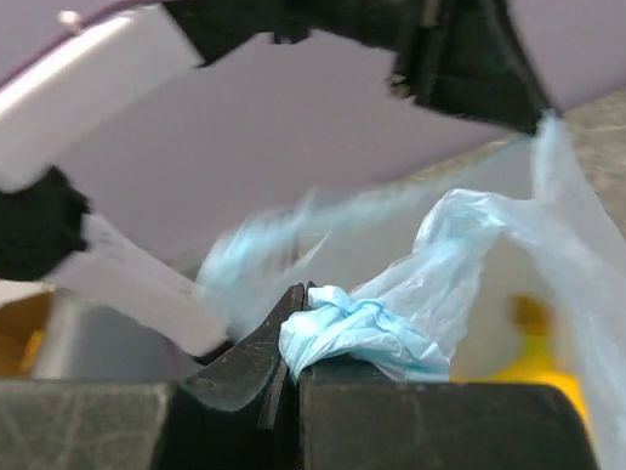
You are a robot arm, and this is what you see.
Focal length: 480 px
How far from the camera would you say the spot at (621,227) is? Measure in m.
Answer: 0.538 m
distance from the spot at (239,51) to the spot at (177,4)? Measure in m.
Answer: 0.329 m
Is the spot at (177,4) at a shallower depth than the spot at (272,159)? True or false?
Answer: true
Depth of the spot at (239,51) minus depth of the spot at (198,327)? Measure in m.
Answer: 0.089 m
